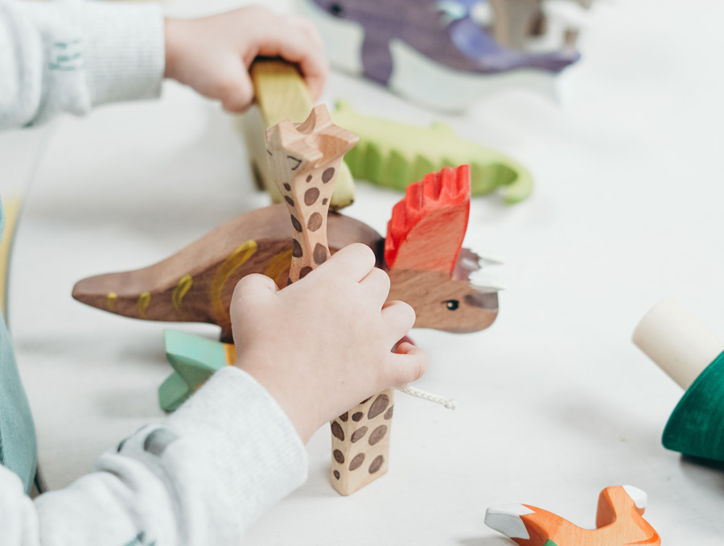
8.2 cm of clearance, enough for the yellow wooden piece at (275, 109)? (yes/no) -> Yes.
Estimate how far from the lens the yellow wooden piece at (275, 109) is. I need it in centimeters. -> 48.0
